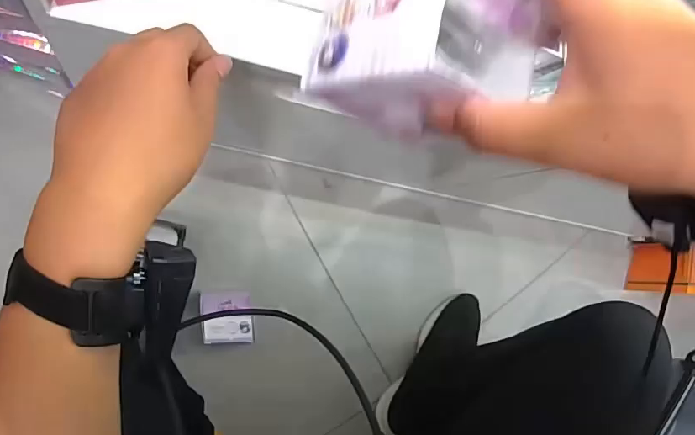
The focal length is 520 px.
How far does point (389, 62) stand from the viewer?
198 millimetres

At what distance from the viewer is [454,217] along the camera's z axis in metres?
0.99

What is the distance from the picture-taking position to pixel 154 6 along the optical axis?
38.0 cm

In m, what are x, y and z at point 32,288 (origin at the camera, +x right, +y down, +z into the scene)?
(-0.160, 0.040, 0.226)

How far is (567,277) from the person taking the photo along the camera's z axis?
42.59 inches

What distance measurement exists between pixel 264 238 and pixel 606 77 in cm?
74.1

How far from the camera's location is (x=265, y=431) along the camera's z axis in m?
0.81

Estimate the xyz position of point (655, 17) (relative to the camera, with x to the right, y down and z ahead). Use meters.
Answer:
(0.114, -0.071, 0.155)

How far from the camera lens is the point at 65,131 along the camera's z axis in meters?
0.26

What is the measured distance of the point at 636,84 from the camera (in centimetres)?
16.0

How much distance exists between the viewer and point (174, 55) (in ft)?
0.89

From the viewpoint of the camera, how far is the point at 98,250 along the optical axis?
0.24 meters

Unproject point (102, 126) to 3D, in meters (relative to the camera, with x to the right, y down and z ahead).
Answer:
(-0.129, -0.045, 0.246)
